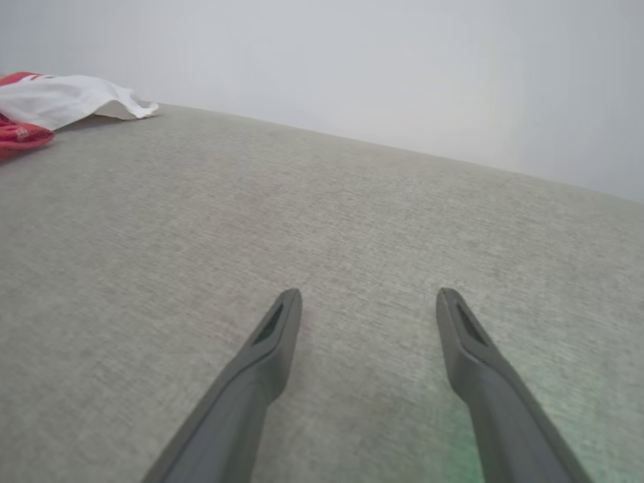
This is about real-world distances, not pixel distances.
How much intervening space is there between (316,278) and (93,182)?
17.4 cm

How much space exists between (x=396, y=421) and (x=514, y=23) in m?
0.368

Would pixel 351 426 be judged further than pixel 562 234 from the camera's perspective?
No

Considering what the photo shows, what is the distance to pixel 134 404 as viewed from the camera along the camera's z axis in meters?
0.108

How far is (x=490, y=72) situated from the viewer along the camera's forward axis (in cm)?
32.4

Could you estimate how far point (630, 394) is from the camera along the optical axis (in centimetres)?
9.5

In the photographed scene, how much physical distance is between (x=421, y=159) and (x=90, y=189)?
22.2 cm

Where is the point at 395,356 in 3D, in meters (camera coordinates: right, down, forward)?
(0.025, 0.039, 0.111)

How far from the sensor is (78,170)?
0.244 metres

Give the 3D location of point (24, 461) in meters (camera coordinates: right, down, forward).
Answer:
(-0.086, 0.063, 0.099)

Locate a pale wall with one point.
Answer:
[467, 81]

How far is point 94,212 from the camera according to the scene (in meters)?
0.196

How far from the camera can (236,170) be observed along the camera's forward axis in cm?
23.0

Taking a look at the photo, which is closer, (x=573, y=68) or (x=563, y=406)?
(x=563, y=406)

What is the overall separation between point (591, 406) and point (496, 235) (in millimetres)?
89

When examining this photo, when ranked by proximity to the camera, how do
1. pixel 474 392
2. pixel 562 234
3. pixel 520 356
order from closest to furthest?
pixel 474 392, pixel 520 356, pixel 562 234

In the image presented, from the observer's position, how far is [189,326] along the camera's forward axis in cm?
12.9

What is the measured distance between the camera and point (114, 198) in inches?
8.19
